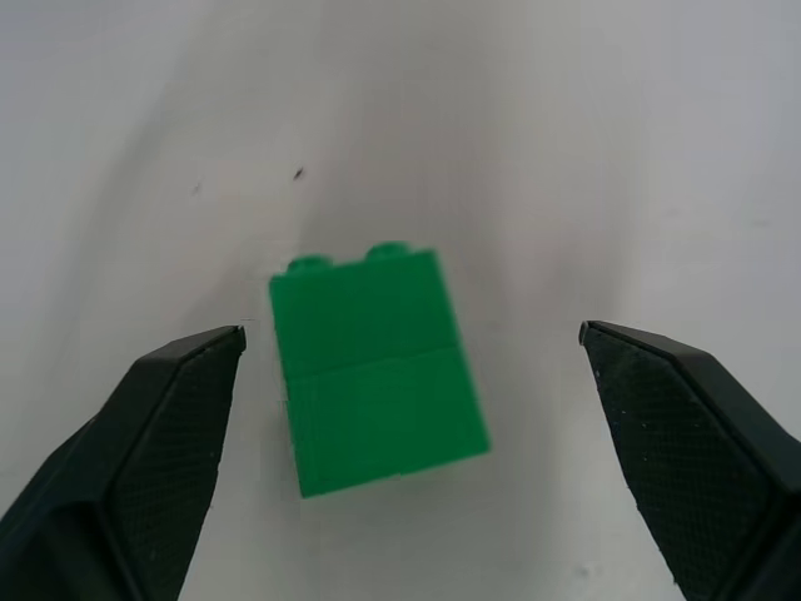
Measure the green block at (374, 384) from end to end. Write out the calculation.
Physical span: about 4.1 cm
Edge pixels: (346, 264), (396, 473)
Apparent span = sqrt((396 - 346)^2 + (473 - 264)^2) = 215 px
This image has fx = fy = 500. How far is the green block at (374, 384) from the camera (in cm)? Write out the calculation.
Depth = focal length * physical span / apparent span = 500 * 4.1 / 215 = 9.5 cm
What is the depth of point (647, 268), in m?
0.13
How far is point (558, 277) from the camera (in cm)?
12.8
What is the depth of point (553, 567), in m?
0.09
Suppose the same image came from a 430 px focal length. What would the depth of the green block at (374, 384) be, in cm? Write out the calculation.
Depth = focal length * physical span / apparent span = 430 * 4.1 / 215 = 8.2 cm
